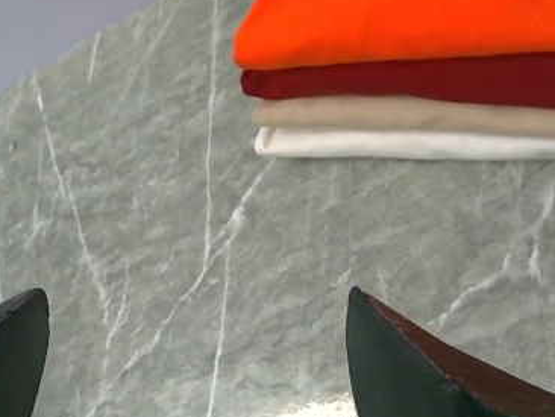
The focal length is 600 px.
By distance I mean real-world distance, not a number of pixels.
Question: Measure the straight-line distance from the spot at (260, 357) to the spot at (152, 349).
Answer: 9.5cm

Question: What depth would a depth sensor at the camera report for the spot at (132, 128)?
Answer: 56.1cm

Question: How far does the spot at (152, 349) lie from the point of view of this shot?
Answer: 47.1cm

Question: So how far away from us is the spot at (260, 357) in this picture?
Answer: 43.5cm

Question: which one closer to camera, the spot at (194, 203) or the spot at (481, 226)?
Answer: the spot at (481, 226)

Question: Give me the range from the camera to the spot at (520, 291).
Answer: 38.7cm

